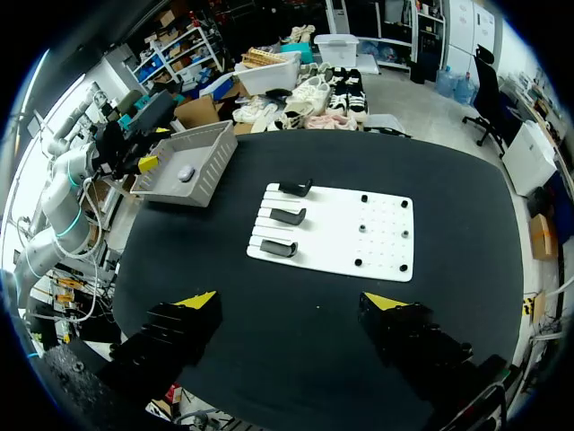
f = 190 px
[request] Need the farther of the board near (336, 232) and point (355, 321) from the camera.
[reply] the board near (336, 232)
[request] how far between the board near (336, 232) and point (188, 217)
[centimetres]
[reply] 35.8 centimetres
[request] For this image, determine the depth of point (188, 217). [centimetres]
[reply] 43.2 centimetres
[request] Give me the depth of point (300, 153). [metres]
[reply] 0.427 metres
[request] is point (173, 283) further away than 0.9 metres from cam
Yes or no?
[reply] no
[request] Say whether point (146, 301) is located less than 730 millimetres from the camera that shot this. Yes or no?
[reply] yes
